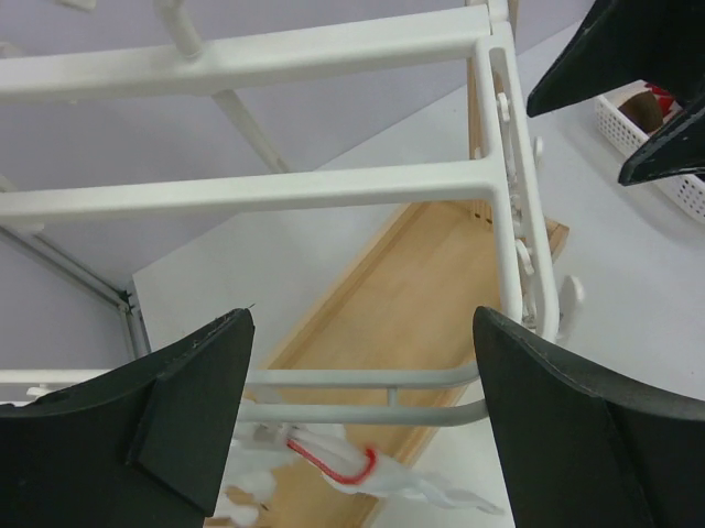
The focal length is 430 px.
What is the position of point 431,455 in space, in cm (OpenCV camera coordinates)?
(9.2, 24.0, 53.7)

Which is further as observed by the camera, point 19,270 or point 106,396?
point 19,270

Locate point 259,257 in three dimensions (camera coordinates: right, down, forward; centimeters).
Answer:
(-17.5, -1.2, 76.6)

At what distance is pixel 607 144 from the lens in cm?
71.9

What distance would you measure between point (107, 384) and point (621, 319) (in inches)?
24.82

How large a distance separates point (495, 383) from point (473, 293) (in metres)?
0.52

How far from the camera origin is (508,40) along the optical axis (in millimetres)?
208

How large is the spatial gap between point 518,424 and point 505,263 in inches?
2.84

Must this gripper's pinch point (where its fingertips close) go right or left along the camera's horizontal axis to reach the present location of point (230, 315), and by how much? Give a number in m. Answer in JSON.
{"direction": "left", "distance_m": 0.041}

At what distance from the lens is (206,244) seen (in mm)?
810

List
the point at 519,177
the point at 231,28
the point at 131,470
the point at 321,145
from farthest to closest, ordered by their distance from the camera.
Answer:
the point at 321,145 → the point at 231,28 → the point at 519,177 → the point at 131,470

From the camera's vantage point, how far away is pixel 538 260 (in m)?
0.16

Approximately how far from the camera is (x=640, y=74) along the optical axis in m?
0.26

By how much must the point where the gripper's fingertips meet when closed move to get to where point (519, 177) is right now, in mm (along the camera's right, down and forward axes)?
(66, -56, 30)

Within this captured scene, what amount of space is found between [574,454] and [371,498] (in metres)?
0.50

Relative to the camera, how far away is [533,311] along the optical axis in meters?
0.16

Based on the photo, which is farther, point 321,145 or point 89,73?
point 321,145

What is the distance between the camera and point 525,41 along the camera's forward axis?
887 millimetres

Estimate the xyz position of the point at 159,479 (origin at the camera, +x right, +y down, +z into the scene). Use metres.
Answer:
(-0.039, 0.042, 0.084)

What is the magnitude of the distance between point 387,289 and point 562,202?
1.026 feet

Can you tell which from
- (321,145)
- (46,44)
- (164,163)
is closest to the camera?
(46,44)

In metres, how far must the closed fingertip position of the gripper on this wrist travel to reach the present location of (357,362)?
0.48

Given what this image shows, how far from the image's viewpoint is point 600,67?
24.2cm

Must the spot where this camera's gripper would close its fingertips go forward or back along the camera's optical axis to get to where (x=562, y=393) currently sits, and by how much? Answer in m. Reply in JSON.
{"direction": "back", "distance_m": 0.068}

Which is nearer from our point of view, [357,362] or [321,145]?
[357,362]

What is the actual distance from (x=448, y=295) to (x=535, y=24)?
627 mm

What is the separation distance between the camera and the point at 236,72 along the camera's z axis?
9.00 inches
